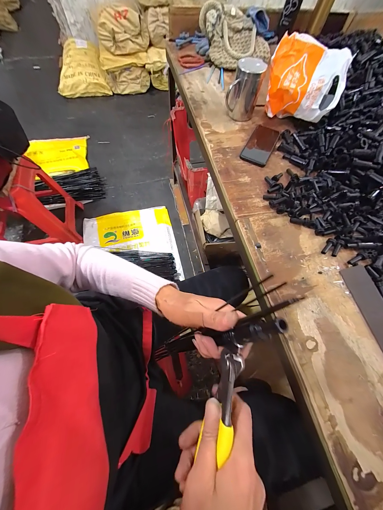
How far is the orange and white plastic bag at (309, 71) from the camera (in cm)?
50.1
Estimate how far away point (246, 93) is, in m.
0.482
